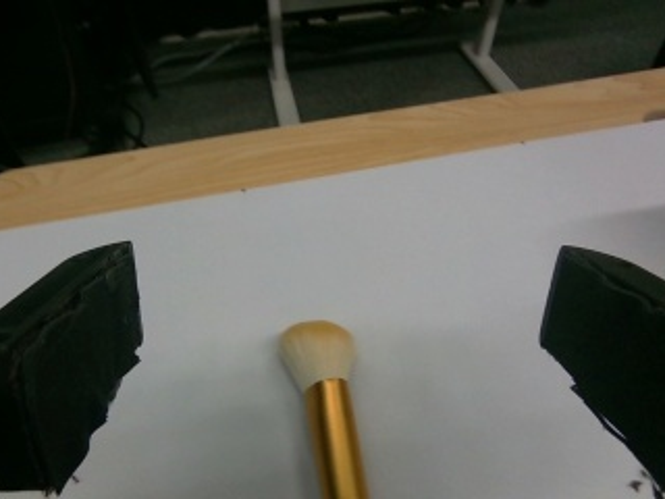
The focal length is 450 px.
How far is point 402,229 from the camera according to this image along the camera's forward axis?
10.72 inches

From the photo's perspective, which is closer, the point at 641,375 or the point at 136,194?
the point at 641,375

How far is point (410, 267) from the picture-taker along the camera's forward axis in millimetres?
253

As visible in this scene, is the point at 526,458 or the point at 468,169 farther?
the point at 468,169

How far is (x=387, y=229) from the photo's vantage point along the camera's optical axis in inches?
10.72

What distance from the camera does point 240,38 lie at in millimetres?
1917

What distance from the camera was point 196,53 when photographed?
1.851 m

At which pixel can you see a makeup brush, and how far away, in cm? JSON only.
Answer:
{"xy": [331, 406], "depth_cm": 18.0}

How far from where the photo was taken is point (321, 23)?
6.484ft

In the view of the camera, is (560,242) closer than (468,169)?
Yes

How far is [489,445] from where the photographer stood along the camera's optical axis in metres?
0.190

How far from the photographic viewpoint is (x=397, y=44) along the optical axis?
185.8 cm

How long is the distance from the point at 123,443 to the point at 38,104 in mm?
1288

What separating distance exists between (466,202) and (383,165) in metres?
0.081

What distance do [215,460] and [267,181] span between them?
8.08 inches

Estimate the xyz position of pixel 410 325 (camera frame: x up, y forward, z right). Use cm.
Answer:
(-3.8, 22.8, 3.8)

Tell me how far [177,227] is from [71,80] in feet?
3.667

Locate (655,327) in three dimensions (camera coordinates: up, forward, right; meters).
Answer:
(-0.012, 0.072, 0.049)
